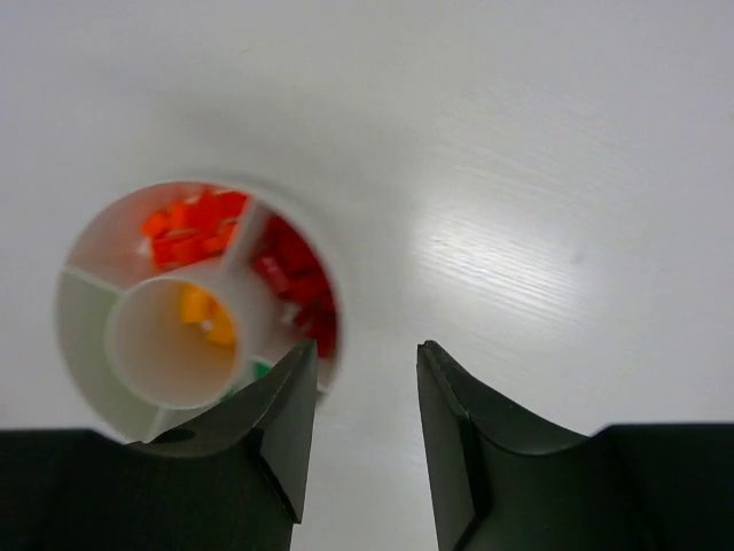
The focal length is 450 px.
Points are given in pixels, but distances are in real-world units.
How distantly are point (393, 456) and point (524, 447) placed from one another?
0.289 metres

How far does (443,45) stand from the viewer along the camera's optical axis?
0.929 feet

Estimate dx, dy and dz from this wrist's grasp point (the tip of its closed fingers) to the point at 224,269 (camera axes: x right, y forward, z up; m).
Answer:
(-0.069, 0.067, 0.027)

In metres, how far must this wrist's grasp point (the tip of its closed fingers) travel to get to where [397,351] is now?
0.172

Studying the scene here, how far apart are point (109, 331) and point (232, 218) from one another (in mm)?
94

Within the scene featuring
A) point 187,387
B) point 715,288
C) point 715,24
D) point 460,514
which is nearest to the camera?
point 460,514

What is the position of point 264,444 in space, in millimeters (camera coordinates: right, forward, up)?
(-18, 71, -26)

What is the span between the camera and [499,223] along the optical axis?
0.989 ft

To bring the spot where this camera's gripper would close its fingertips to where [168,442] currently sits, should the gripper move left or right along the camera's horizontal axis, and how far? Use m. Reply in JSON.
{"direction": "left", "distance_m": 0.029}

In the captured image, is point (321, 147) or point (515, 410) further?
point (321, 147)

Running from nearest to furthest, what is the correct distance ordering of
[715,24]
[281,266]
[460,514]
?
[460,514], [281,266], [715,24]

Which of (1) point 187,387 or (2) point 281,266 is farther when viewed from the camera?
(2) point 281,266

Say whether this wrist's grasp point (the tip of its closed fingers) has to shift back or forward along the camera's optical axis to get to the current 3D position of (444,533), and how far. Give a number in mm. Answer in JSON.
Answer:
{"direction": "back", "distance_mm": 54}

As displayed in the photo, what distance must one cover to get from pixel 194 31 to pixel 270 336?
0.661 ft

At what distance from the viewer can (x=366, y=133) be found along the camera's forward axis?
293mm

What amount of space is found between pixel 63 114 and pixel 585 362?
1.285 feet

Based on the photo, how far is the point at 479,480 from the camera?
63 mm

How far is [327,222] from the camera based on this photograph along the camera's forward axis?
11.95 inches

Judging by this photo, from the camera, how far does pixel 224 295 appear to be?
19.6 cm

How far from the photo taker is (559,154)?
293 millimetres

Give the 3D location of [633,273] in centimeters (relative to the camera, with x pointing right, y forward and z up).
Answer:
(17.6, 30.5, 0.5)

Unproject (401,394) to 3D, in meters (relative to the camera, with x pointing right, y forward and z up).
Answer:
(0.019, 0.323, -0.081)

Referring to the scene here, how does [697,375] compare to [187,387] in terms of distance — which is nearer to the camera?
[187,387]

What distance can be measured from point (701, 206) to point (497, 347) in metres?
0.164

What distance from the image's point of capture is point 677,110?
0.287 meters

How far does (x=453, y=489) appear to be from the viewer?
0.082 metres

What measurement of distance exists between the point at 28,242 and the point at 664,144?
434 mm
